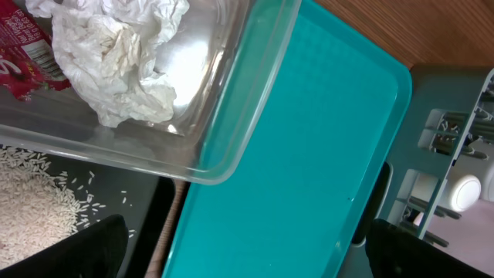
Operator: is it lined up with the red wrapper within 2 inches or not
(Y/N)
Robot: N
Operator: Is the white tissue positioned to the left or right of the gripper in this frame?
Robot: left
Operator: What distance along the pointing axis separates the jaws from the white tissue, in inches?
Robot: ~4.8 inches
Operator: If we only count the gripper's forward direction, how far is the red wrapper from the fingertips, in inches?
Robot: ~4.1 inches
